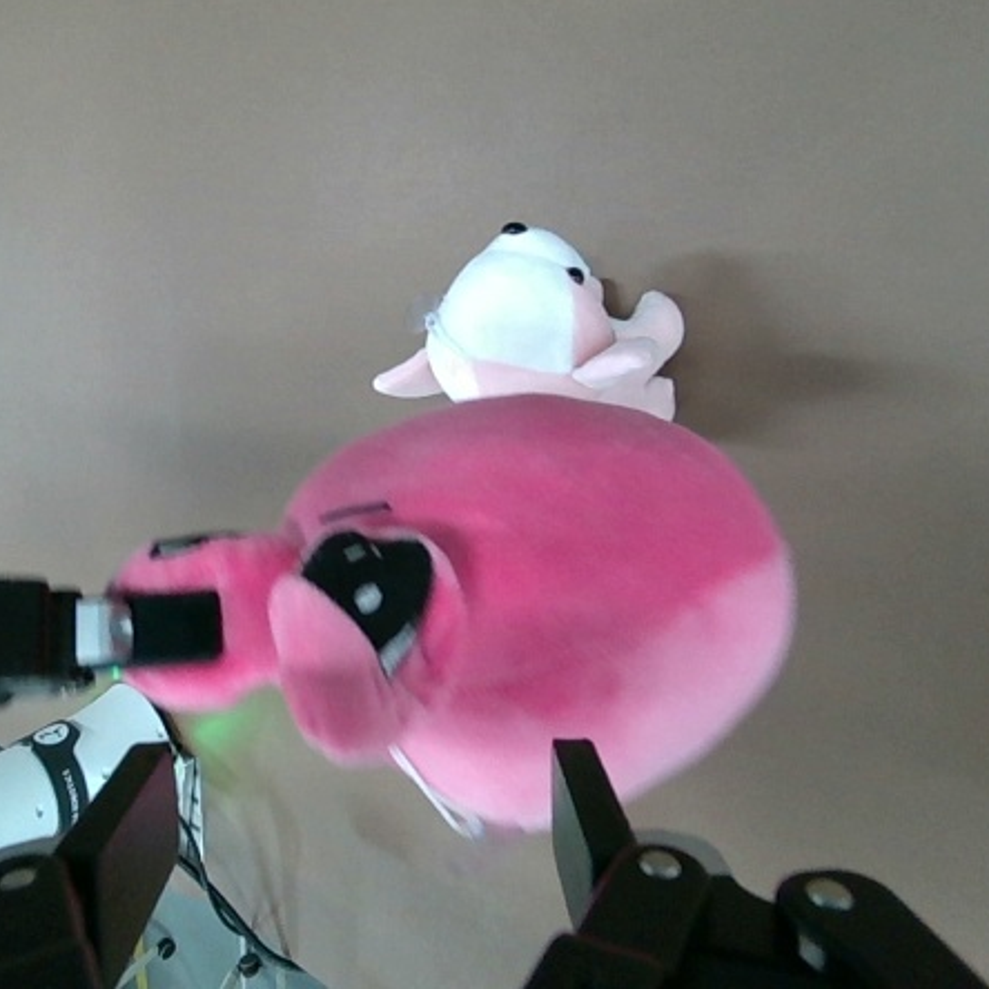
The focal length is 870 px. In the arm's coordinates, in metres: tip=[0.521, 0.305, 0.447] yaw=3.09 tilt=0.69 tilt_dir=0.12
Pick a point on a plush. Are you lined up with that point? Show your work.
Plush: at (495, 578)
Going straight down, the gripper lands at: (668, 563)
Offset right in the picture: about -0.040 m
Offset up in the picture: about -0.002 m
Picture right, in the arm's axes = (cos(yaw), sin(yaw)) = (cos(3.09), sin(3.09)) = (-0.999, 0.052)
Picture up, in the arm's axes = (-sin(yaw), cos(yaw)) = (-0.052, -0.999)
Move = offset right * picture right + offset up * picture up = -0.040 * (-0.999, 0.052) + (-0.002) * (-0.052, -0.999) = (0.040, 0.000) m
Goal = tip + move = (0.521, 0.305) + (0.040, 0.000) = (0.561, 0.305) m
Distance to move = sqrt(0.040^2 + 0.000^2) = 0.040 m
Lined up (within 0.02 m)? 0.040 >= 0.02, so no
